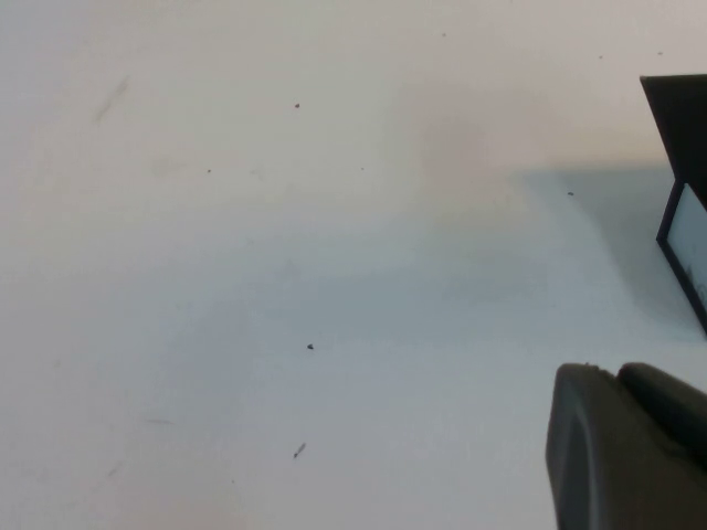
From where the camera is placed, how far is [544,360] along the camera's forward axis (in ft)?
0.976

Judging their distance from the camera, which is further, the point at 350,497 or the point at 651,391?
the point at 350,497

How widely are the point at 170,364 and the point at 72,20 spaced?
46.1 centimetres

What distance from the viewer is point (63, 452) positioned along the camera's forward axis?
29.0 centimetres

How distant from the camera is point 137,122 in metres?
0.490

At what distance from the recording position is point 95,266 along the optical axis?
1.233 ft

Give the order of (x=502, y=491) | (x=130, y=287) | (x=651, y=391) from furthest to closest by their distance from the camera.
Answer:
(x=130, y=287) → (x=502, y=491) → (x=651, y=391)

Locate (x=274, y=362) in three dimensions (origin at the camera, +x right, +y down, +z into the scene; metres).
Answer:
(-0.035, 0.042, 0.313)

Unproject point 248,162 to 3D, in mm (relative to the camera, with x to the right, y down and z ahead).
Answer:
(-67, -73, 439)

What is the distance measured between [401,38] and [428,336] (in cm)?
31.9

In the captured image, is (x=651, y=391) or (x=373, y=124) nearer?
(x=651, y=391)

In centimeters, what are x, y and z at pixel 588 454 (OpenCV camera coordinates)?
(2.8, 2.1, 7.9)

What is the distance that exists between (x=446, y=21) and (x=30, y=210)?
355 mm

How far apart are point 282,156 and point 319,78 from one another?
0.335 ft

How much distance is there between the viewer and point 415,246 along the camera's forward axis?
0.361 meters

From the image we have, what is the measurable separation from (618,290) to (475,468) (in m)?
0.120

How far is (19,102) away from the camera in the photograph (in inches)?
20.65

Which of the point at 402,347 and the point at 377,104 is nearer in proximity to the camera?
the point at 402,347

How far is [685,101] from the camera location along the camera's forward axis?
31.4 cm

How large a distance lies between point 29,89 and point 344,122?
0.874 ft

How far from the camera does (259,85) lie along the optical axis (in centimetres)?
51.1

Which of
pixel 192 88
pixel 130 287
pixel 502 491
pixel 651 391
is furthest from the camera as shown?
pixel 192 88

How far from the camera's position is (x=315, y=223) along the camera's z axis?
38.6 centimetres
